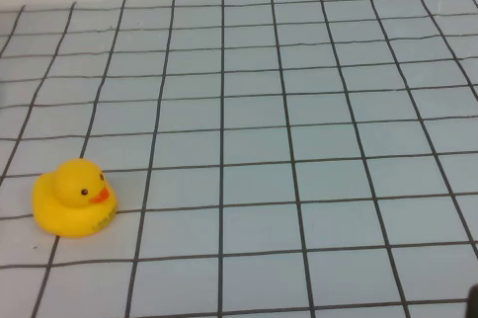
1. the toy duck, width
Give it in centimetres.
4.0 centimetres
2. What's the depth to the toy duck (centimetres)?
29.0 centimetres
